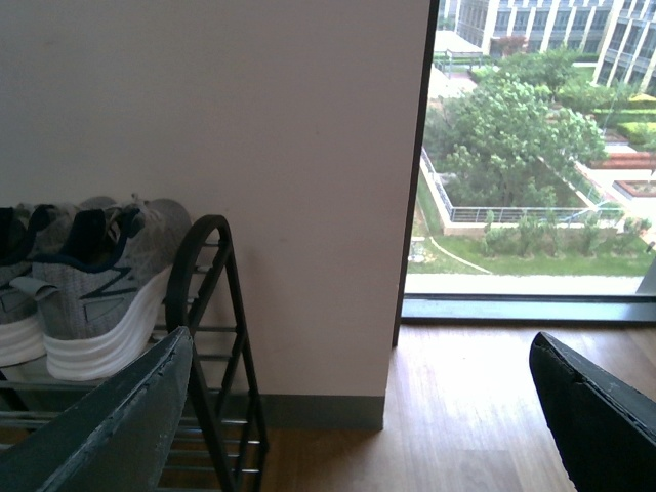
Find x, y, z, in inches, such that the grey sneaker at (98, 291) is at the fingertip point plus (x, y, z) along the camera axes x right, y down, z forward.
(-8.0, 0.5, 9.7)
